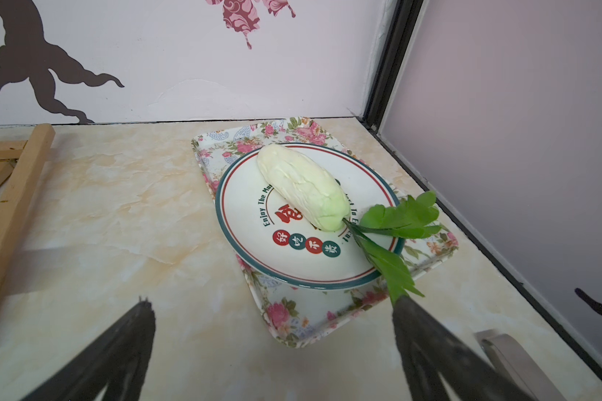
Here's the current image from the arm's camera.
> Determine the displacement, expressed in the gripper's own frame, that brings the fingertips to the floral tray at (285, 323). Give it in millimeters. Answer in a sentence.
The hand-frame displacement from the fingertips to the floral tray at (285, 323) is 8 millimeters to the right, 100 millimeters down and 64 millimeters forward.
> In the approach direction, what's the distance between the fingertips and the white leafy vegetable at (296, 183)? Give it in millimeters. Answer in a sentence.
Along the tool axis, the white leafy vegetable at (296, 183) sits beyond the tool tip by 172 millimeters.
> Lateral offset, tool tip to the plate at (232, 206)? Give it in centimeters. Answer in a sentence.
The off-center distance of the plate at (232, 206) from the gripper centerline is 4.8 centimeters to the left.
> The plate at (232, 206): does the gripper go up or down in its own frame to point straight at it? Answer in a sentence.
In the tool frame, pointing straight at the plate at (232, 206) requires the gripper to move down.
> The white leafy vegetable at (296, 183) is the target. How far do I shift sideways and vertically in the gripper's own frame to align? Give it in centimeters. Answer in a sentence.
The in-plane displacement from the gripper axis to the white leafy vegetable at (296, 183) amounts to 2.2 centimeters to the right and 3.9 centimeters down.
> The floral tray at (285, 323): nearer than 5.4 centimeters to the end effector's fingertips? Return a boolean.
False
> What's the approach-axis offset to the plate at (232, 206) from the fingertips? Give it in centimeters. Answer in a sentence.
The axial distance from the jaws to the plate at (232, 206) is 16.3 centimeters.
